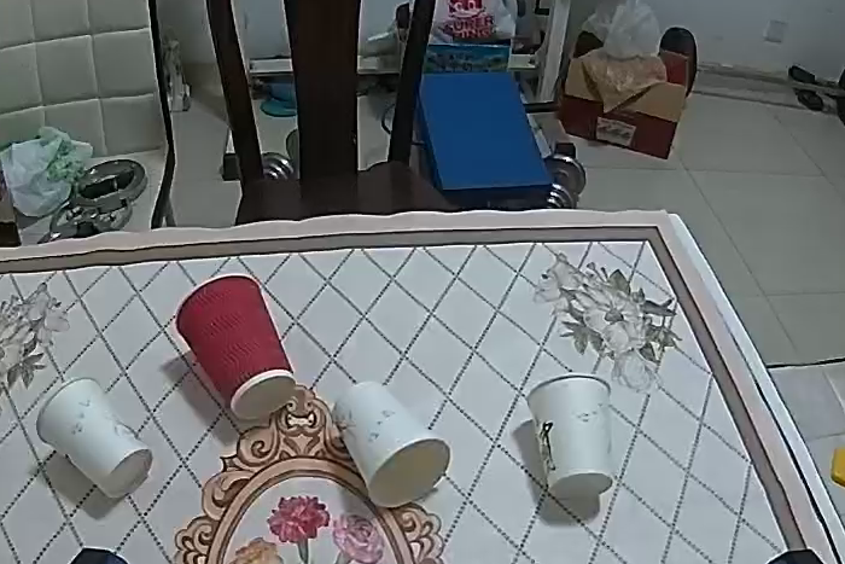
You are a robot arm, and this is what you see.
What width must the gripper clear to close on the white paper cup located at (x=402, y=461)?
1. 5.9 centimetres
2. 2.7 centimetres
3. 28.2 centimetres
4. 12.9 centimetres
1.
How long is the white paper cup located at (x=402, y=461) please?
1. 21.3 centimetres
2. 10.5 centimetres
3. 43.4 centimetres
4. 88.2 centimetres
2.
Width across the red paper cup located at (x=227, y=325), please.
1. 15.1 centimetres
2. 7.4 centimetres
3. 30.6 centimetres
2.
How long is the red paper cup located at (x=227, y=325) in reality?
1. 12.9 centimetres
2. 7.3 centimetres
1.
